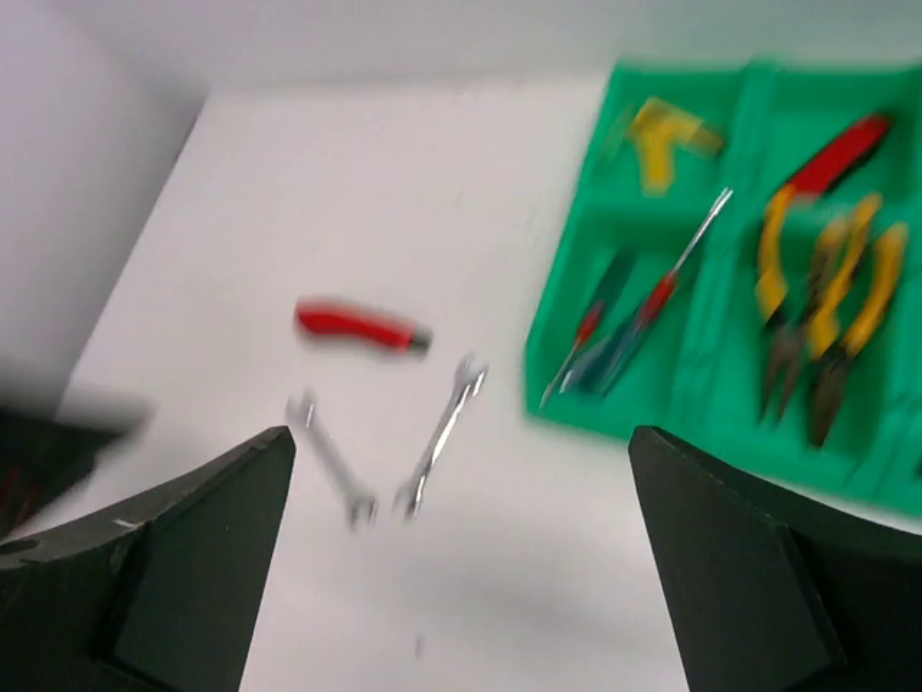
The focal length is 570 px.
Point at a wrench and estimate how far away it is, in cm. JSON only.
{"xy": [468, 378], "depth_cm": 51.8}
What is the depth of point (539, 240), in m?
0.546
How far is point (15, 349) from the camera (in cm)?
75.1
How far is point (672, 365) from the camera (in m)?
0.448
